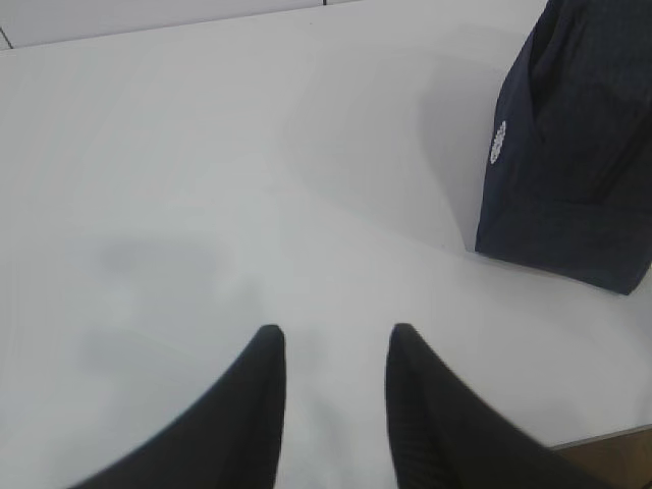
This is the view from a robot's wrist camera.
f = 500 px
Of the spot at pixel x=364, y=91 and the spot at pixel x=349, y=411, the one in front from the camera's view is the spot at pixel x=349, y=411.
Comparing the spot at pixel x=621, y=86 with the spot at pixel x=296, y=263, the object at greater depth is the spot at pixel x=296, y=263.
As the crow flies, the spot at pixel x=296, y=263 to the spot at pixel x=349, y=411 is 12.9 centimeters.
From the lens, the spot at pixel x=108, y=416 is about 35.5 centimeters away.
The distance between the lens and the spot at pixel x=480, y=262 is 41.5 centimeters.
